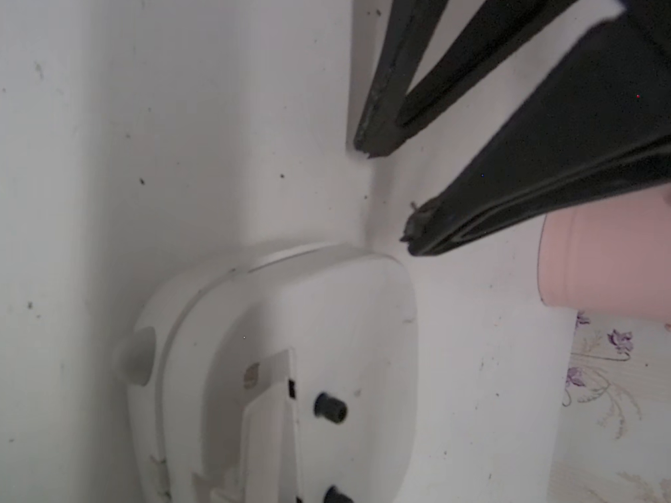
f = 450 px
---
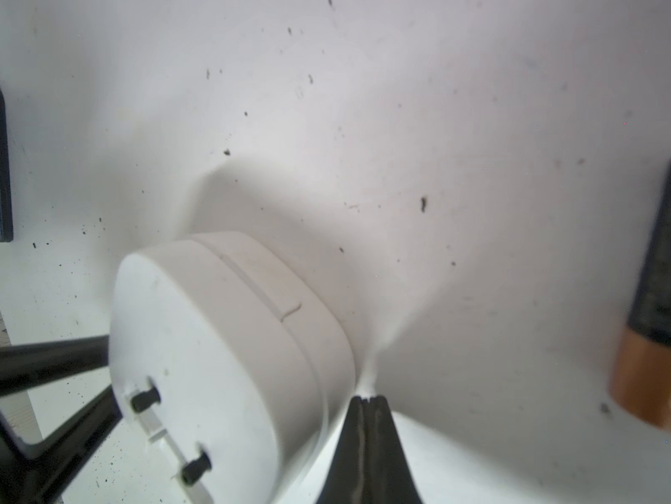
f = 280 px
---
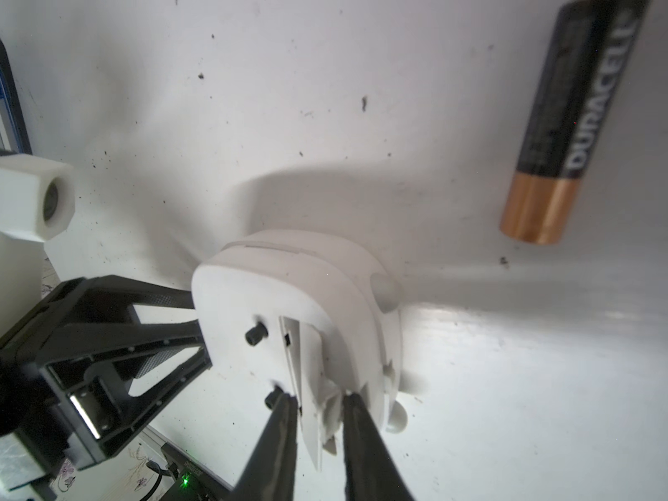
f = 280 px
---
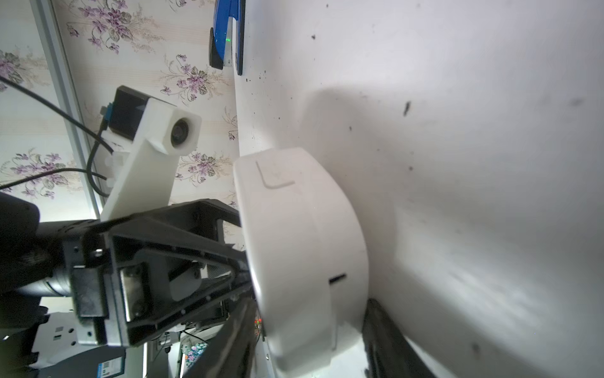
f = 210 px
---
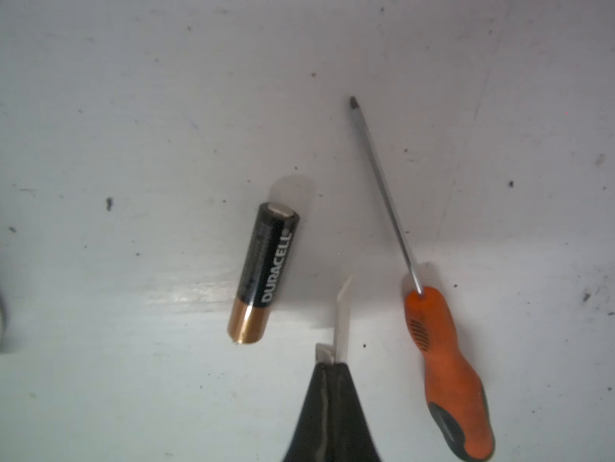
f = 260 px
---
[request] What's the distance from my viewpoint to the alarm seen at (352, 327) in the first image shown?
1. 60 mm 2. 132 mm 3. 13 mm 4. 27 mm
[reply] 2
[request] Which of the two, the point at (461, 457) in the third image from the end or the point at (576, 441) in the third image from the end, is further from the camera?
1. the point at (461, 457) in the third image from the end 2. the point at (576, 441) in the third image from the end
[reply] 1
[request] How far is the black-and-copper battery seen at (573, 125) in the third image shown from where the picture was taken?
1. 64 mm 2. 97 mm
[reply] 1
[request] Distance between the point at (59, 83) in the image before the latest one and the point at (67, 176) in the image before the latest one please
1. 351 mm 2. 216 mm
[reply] 2
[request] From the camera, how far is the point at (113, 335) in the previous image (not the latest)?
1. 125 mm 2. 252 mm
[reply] 1
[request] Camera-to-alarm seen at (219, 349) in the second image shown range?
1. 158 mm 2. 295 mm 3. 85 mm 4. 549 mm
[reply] 3
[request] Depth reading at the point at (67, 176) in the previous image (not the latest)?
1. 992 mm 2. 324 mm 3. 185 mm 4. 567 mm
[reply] 4
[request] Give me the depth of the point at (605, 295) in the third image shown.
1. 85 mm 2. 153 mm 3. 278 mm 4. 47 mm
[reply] 1
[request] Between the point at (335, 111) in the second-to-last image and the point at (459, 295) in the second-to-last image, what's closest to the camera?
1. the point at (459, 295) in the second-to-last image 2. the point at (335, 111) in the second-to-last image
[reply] 1
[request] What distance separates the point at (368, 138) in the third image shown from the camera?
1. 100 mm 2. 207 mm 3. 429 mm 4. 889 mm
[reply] 1
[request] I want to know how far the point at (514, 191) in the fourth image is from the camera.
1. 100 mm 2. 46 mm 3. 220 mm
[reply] 2
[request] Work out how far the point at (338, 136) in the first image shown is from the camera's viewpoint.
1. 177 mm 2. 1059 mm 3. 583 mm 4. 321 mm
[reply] 1
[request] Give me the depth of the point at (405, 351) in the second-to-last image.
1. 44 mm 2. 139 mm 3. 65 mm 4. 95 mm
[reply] 3
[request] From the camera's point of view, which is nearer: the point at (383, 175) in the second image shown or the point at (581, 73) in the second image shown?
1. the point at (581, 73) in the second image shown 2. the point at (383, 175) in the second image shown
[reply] 1
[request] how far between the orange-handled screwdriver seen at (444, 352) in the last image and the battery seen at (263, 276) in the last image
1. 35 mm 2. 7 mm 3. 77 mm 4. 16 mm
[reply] 3
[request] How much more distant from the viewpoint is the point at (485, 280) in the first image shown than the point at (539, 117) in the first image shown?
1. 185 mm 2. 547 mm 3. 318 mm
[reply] 1
